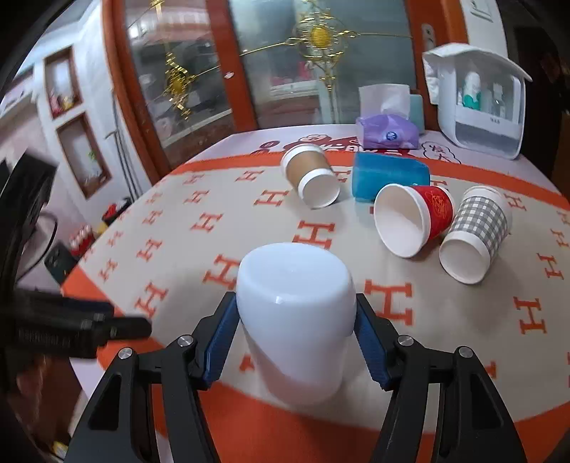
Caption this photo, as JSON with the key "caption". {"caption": "A black gripper at a table with a red and white patterned cloth and several cups"}
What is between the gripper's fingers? It is a plain white cup.
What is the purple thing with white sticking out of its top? It is a pack of tissues.
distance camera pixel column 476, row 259 Pixel column 476, row 259 sits about 0.147 m away.
